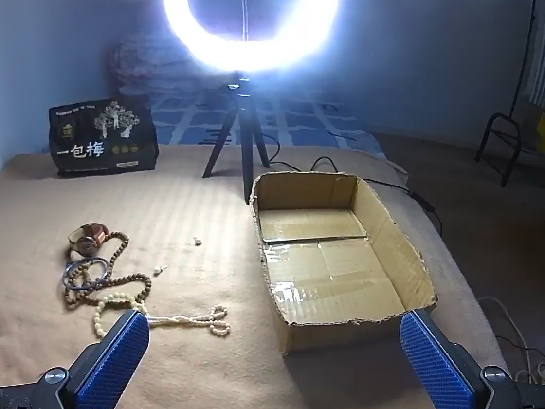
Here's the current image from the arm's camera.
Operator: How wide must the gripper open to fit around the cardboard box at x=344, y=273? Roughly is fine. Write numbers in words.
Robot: Eighteen centimetres.
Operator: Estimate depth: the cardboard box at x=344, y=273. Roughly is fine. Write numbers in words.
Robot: Thirty-seven centimetres.
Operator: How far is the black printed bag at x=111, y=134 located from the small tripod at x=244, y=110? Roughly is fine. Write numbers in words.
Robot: Twenty-eight centimetres.
